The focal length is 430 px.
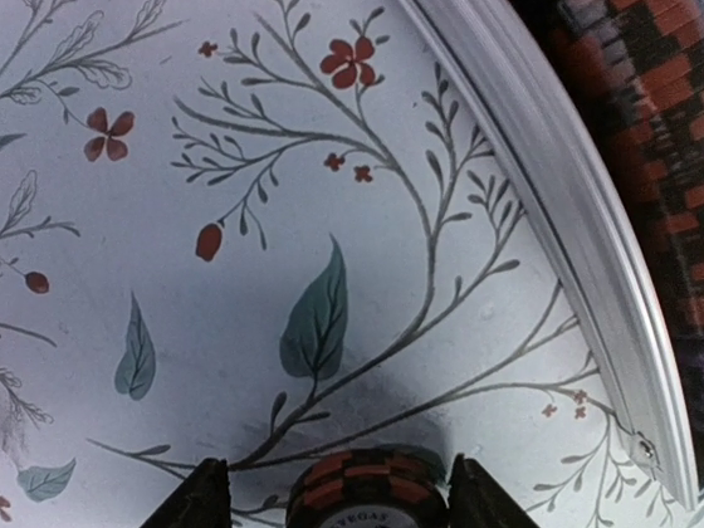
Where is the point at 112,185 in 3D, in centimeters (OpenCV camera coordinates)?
(-5.5, -1.8, 8.7)

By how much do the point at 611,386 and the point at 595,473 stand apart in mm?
33

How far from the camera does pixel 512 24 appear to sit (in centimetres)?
5.6

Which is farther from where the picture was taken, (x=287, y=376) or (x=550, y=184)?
(x=287, y=376)

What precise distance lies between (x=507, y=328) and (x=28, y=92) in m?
0.134

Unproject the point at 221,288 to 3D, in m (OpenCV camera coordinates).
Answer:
(-0.029, 0.005, 0.091)

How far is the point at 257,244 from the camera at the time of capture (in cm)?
9.1

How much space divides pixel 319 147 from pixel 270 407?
0.060m

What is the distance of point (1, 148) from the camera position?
0.274 feet

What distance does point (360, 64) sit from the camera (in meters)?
0.087

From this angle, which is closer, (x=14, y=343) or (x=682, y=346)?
(x=682, y=346)

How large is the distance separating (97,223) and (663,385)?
0.415 ft

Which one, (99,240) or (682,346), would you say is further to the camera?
(99,240)

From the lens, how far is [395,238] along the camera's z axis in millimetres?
92

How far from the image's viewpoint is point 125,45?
0.083 m

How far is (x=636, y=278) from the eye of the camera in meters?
0.062

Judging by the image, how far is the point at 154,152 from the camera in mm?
87

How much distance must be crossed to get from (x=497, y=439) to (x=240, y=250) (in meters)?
0.079

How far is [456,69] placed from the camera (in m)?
0.082

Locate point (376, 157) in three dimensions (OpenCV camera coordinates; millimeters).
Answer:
(5, -23, 89)

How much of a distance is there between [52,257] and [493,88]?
0.349 ft
